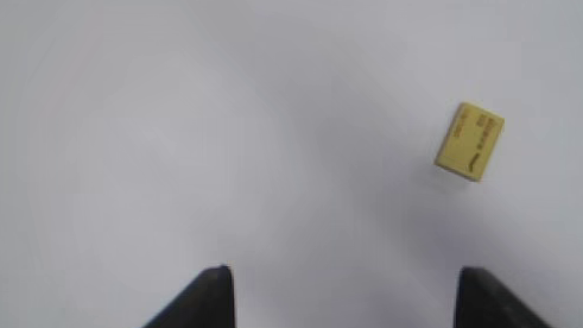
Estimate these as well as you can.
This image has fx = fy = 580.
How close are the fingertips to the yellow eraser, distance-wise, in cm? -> About 17.0 cm from the yellow eraser.
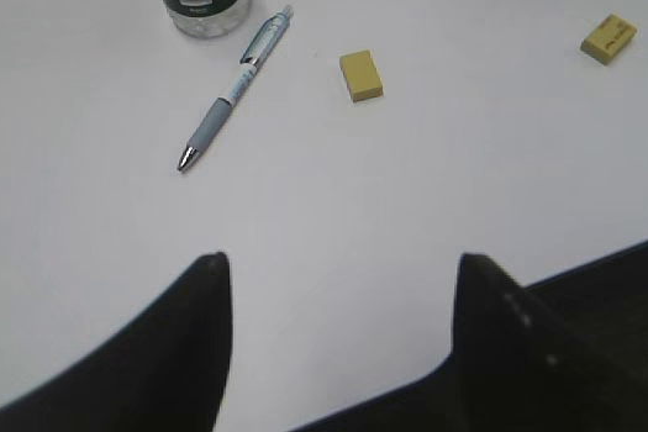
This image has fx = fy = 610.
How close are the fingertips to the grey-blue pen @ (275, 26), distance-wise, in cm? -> About 33.8 cm from the grey-blue pen.
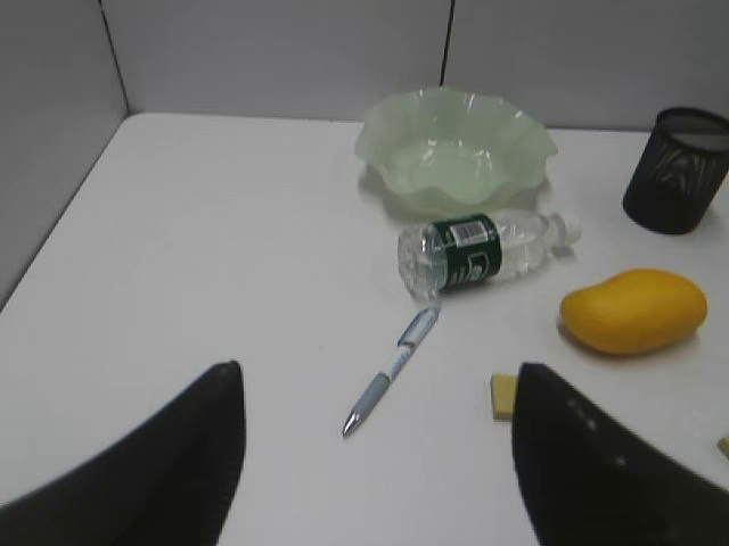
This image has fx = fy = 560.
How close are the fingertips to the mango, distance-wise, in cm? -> About 38.3 cm from the mango.
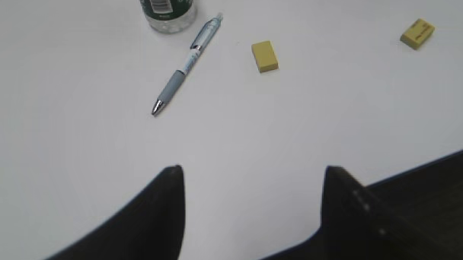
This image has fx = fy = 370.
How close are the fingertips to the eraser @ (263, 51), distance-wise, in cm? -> About 29.8 cm from the eraser @ (263, 51).
